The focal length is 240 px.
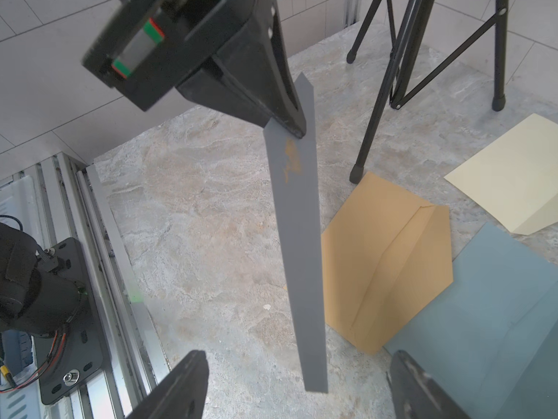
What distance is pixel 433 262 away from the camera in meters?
0.301

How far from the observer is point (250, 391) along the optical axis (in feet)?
0.863

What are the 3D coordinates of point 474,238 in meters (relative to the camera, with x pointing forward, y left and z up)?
(0.309, -0.264, -0.037)

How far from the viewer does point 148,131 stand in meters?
0.517

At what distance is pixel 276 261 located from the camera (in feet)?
1.098

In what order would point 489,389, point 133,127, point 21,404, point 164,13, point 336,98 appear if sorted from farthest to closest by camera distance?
1. point 133,127
2. point 336,98
3. point 21,404
4. point 489,389
5. point 164,13

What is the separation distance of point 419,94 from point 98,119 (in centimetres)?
63.0

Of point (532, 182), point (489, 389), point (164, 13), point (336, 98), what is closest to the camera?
point (164, 13)

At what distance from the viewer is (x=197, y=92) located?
13.0 centimetres

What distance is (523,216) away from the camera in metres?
0.314

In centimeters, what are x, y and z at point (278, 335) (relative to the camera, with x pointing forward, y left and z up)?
(28.7, -0.1, -14.1)

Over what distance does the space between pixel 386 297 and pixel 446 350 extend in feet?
0.257

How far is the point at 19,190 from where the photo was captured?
469 mm

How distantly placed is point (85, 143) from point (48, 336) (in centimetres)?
35.8

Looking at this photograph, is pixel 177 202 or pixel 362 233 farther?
pixel 177 202

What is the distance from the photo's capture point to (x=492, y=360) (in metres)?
0.240

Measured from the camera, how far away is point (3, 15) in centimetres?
38.4

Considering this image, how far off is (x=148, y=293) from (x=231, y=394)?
168 mm

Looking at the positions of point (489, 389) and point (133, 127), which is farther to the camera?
point (133, 127)

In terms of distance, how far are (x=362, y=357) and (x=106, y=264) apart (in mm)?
374

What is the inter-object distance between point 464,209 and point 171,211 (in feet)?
1.456

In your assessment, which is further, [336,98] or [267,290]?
[336,98]

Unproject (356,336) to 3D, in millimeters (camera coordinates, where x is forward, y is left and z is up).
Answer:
(272, -91, -138)
